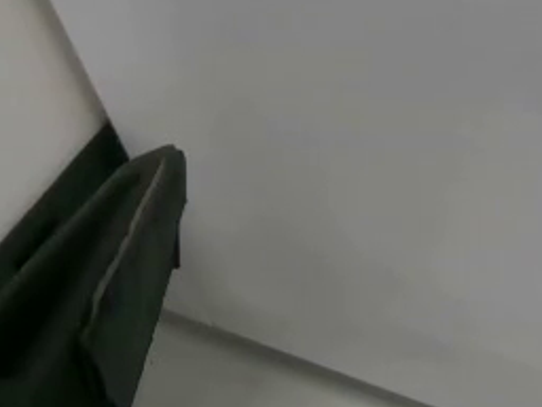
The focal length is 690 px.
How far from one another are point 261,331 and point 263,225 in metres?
0.18

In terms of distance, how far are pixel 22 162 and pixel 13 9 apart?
0.10 metres

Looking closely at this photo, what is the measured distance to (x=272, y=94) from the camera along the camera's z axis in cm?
39.6

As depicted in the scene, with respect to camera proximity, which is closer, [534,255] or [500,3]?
[500,3]

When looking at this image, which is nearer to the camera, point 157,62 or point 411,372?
point 157,62

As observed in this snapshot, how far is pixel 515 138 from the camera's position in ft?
1.04

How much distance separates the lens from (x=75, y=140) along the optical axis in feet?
1.67

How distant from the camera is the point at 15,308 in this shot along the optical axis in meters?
0.09

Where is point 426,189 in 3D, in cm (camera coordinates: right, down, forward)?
(8.9, -0.8, 38.4)

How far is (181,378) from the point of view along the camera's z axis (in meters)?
0.74

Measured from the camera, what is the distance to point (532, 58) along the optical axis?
0.28 m

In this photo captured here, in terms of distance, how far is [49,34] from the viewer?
46.4cm

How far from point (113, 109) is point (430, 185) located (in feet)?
0.76

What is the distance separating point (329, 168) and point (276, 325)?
250 mm

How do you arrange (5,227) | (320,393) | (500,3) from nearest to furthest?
(500,3) < (5,227) < (320,393)

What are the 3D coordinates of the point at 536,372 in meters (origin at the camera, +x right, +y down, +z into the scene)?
(0.184, 0.117, 0.457)

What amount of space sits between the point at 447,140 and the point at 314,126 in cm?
8.4

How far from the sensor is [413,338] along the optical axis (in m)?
0.52

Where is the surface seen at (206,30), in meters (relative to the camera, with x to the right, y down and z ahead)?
(-0.033, -0.093, 0.384)

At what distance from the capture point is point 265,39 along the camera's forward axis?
36.4 centimetres

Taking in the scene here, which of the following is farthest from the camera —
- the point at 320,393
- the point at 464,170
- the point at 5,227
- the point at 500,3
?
the point at 320,393

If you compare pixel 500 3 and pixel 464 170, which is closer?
pixel 500 3

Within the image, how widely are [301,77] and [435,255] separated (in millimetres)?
142
